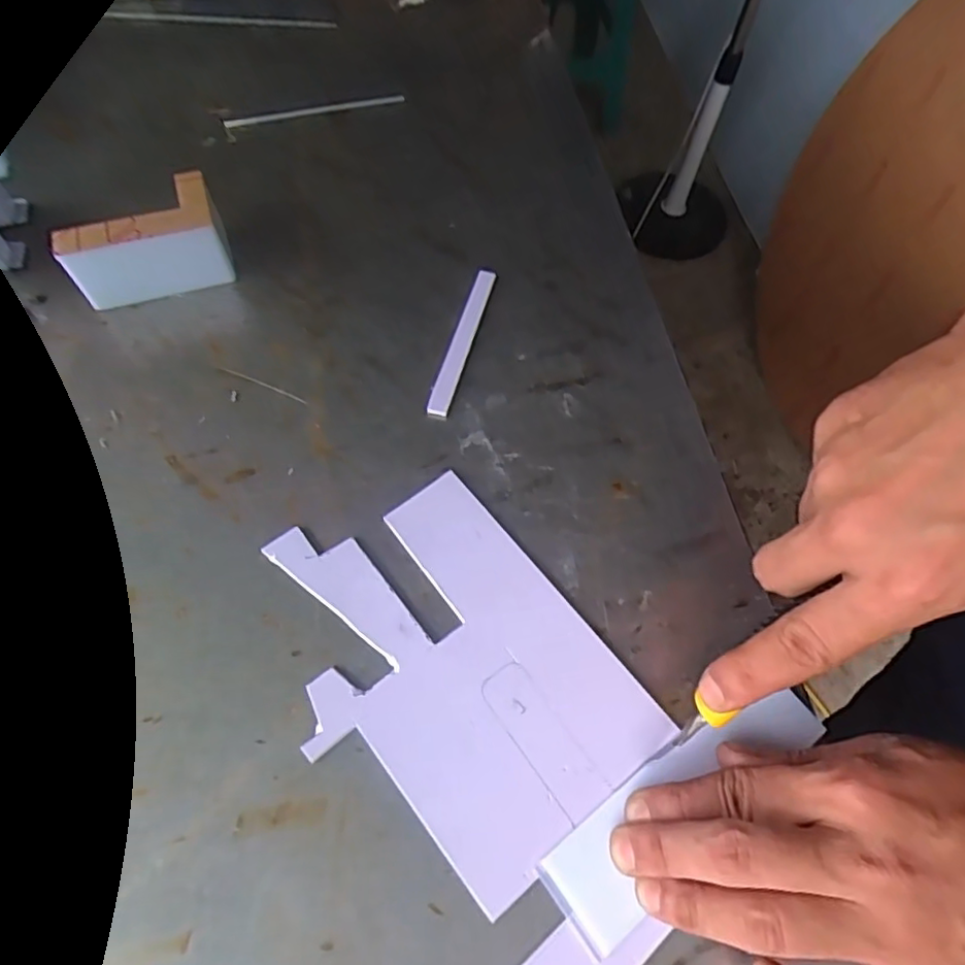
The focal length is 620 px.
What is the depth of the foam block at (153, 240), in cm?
36.6
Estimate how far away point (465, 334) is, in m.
0.362
